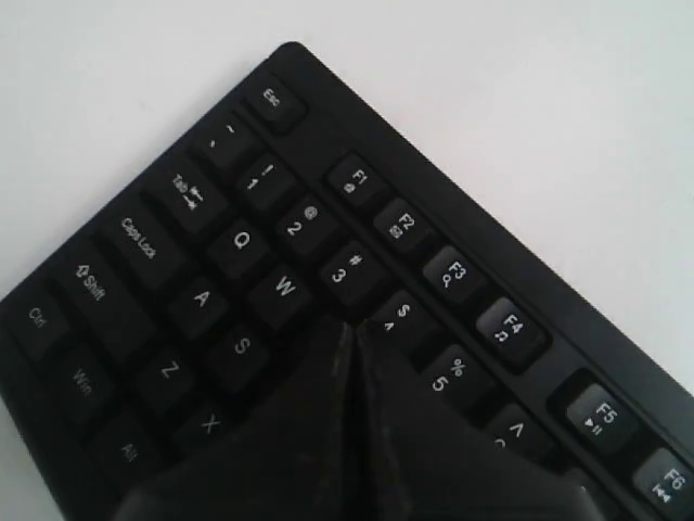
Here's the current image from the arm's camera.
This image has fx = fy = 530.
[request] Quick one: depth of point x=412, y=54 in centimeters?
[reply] 18.1 centimetres.
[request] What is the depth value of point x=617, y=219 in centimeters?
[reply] 15.6 centimetres.
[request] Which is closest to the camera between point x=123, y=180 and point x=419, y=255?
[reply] Point x=419, y=255.
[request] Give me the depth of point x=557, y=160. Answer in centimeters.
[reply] 16.3 centimetres.
